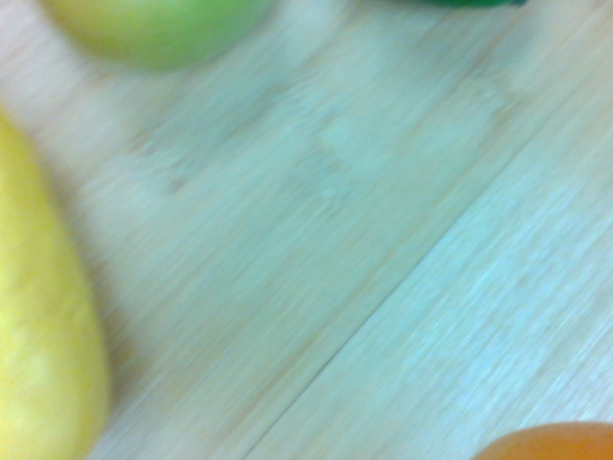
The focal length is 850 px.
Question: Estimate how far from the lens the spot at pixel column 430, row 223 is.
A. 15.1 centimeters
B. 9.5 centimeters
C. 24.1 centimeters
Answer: C

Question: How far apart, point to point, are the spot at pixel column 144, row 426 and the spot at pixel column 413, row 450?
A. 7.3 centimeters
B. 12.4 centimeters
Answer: A

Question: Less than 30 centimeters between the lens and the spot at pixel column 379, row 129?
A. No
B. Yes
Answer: B

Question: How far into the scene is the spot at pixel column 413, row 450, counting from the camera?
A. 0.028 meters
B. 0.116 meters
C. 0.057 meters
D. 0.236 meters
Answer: D

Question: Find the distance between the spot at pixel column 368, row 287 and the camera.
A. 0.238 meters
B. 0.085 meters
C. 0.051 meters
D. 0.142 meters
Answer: A

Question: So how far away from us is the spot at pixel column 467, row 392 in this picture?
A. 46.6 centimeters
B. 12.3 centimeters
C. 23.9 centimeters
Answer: C

